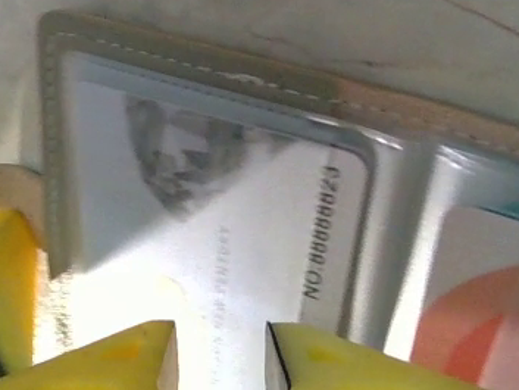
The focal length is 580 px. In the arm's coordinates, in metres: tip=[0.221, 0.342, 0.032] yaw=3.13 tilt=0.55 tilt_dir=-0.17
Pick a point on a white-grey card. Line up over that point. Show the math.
White-grey card: pixel (222, 222)
Where the gripper would land: (265, 299)
Error right in the picture ≈ -0.009 m
Error up in the picture ≈ 0.014 m
Picture right, in the arm's axes = (cos(yaw), sin(yaw)) = (cos(3.13), sin(3.13)) = (-1.000, 0.012)
Picture up, in the arm's axes = (-sin(yaw), cos(yaw)) = (-0.012, -1.000)
Move = error right × picture right + error up × picture up = -0.009 × (-1.000, 0.012) + 0.014 × (-0.012, -1.000) = (0.009, -0.014) m
Target = tip + move = (0.221, 0.342) + (0.009, -0.014) = (0.230, 0.328) m
Distance to move = √(0.009² + (-0.014)²) = 0.017 m
Lined up before moving (within 0.02 m)? 0.017 < 0.02, so yes
